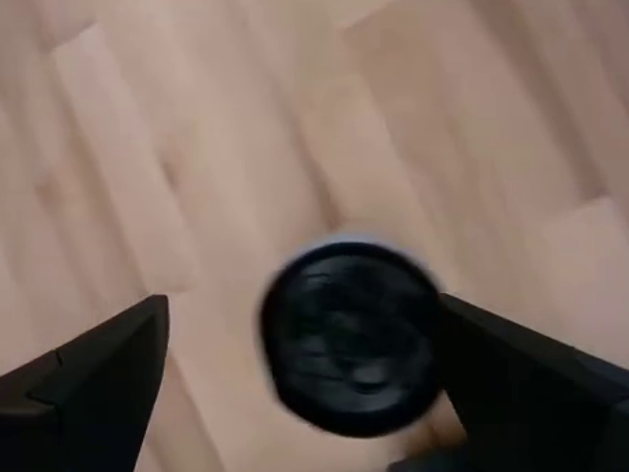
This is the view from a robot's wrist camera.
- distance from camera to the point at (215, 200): 11.1 inches
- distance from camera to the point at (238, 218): 11.0 inches
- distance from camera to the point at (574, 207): 10.4 inches
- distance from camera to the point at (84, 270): 11.5 inches
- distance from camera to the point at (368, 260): 4.6 inches
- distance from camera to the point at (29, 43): 11.2 inches
